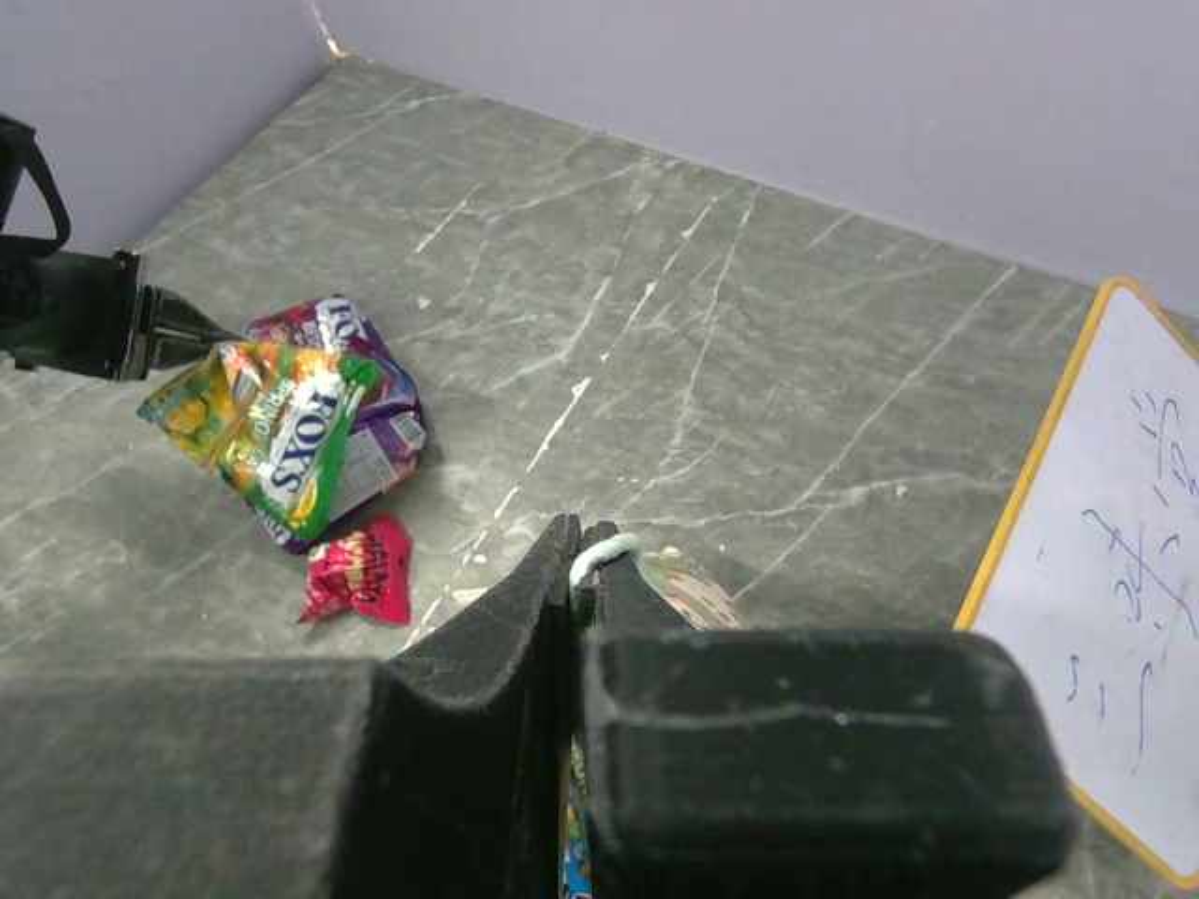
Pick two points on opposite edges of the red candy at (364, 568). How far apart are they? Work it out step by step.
Real size ≈ 6.6 cm
Edge pixels: (310, 568), (407, 568)
Size in pixels = 407 - 310 = 97 px
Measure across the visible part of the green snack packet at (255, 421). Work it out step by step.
Real size ≈ 13.3 cm
Edge pixels: (160, 388), (342, 451)
Size in pixels = √((342 - 160)² + (451 - 388)²) = 193 px
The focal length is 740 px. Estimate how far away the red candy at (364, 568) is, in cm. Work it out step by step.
Depth = focal length × real size / size in pixels = 740 × 6.6 / 97 = 50.4 cm
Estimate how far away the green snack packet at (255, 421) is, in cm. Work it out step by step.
Depth = focal length × real size / size in pixels = 740 × 13.3 / 193 = 51.0 cm
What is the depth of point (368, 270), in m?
0.697
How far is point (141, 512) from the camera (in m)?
0.589
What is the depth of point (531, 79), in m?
0.768
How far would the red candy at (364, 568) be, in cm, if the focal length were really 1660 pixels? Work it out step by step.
Depth = focal length × real size / size in pixels = 1660 × 6.6 / 97 = 112.9 cm
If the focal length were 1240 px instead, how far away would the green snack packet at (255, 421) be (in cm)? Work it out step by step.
Depth = focal length × real size / size in pixels = 1240 × 13.3 / 193 = 85.5 cm
